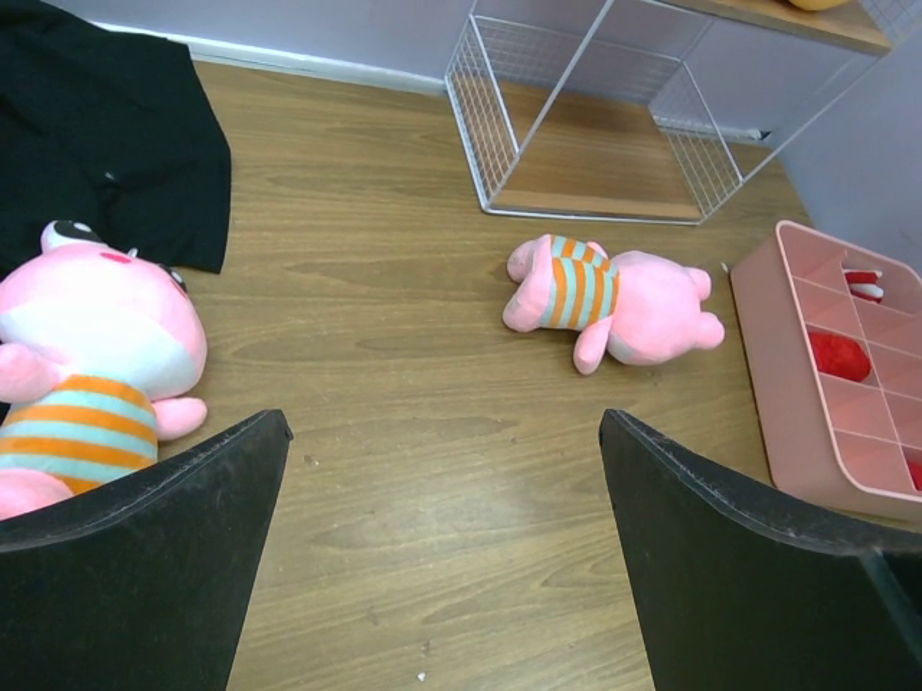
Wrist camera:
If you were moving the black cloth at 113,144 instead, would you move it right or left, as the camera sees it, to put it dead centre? right
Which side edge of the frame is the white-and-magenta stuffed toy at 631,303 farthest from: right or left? left
